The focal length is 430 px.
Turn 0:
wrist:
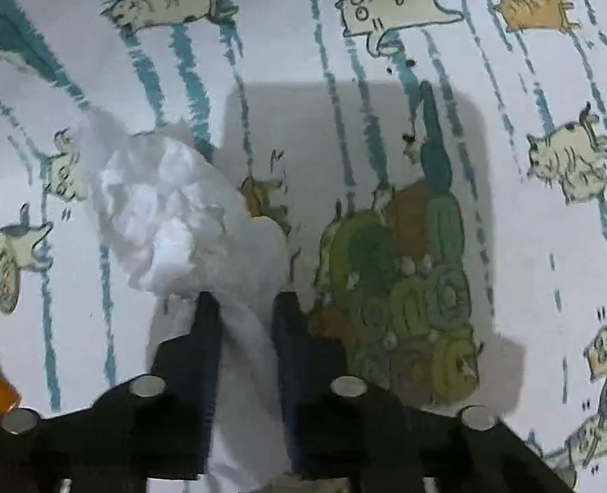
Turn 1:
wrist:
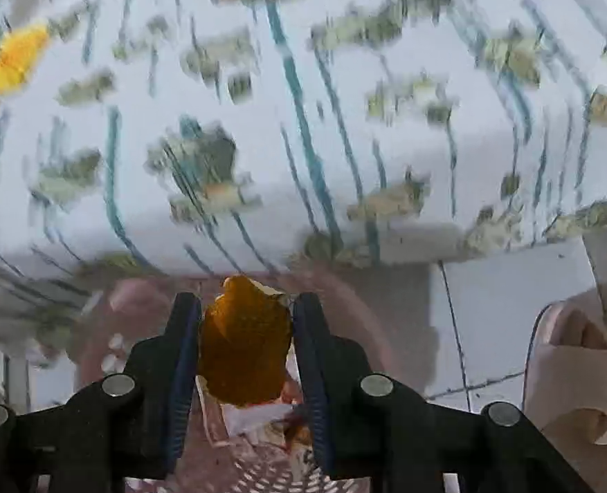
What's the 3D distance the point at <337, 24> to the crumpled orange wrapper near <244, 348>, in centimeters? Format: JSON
{"value_cm": 18.3}
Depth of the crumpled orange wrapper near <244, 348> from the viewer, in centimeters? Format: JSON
{"value_cm": 12.6}
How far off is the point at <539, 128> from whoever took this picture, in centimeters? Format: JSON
{"value_cm": 18.5}
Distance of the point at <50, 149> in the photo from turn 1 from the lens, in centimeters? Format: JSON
{"value_cm": 22.2}
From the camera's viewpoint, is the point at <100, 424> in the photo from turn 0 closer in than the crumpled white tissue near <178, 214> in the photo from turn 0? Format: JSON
{"value": true}
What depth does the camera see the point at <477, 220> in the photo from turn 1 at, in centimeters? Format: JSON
{"value_cm": 22.4}
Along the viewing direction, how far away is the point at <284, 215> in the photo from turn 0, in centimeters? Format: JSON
{"value_cm": 14.4}
